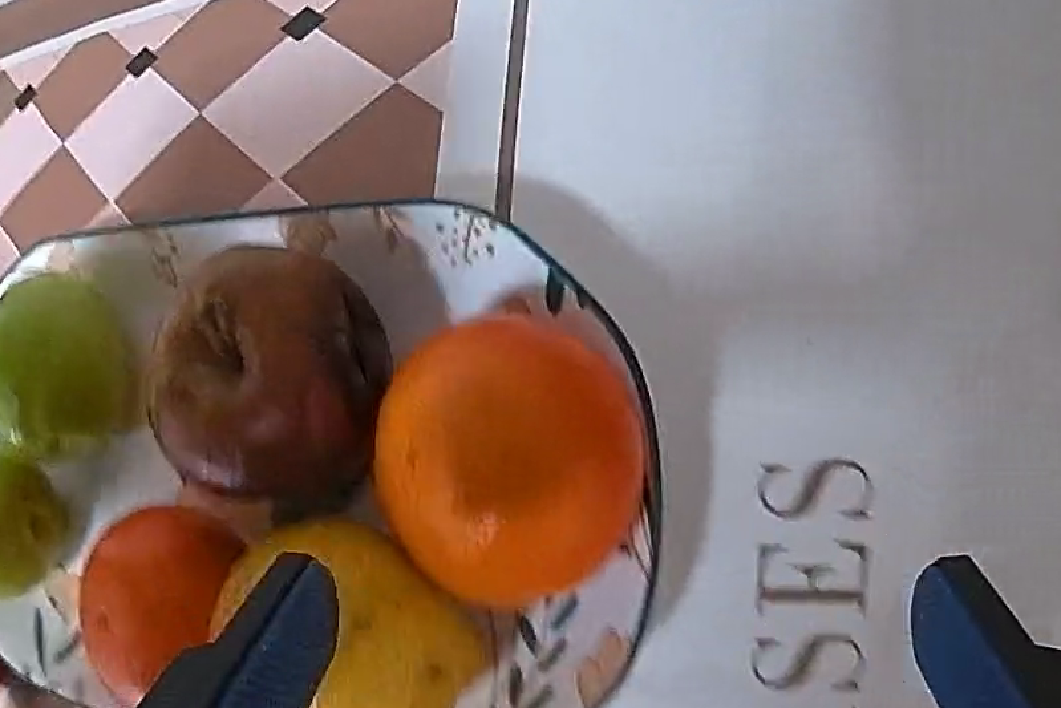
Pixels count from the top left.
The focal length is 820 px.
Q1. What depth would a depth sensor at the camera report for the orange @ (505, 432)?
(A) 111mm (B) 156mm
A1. B

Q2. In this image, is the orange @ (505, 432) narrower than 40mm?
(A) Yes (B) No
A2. B

